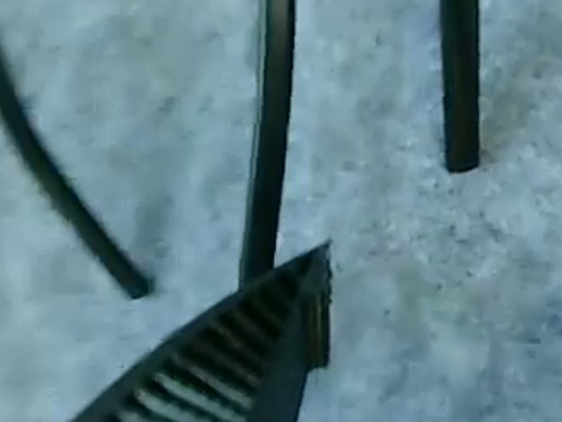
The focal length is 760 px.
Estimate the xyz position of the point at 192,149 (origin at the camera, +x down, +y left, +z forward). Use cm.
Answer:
(-1.1, 1.6, 14.4)

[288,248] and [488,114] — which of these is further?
[288,248]

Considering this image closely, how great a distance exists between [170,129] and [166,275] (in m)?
0.030

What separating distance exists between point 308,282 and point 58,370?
78 millimetres

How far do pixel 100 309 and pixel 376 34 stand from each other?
3.31 inches

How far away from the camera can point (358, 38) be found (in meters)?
0.124

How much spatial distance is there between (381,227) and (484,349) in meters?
0.028

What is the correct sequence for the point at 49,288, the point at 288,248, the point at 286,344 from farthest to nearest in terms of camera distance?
the point at 49,288 > the point at 288,248 > the point at 286,344

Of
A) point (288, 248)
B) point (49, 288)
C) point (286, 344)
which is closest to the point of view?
point (286, 344)

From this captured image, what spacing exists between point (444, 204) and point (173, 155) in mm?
52

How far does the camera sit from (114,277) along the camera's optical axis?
154 mm

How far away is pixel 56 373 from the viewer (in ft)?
0.583

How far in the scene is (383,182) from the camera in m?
0.131

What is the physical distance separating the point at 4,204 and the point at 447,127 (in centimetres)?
9.7

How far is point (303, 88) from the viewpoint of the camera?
131 mm

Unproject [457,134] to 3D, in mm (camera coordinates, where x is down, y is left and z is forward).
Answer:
(-12, -27, 115)

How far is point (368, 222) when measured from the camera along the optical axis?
0.441 ft

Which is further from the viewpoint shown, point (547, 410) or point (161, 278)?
point (161, 278)

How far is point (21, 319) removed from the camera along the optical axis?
0.177 m

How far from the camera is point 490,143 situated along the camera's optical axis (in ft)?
0.394

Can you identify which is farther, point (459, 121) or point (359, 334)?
point (359, 334)

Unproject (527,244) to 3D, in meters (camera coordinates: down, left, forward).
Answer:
(0.006, -0.041, 0.124)

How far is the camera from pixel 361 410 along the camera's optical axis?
0.489 feet
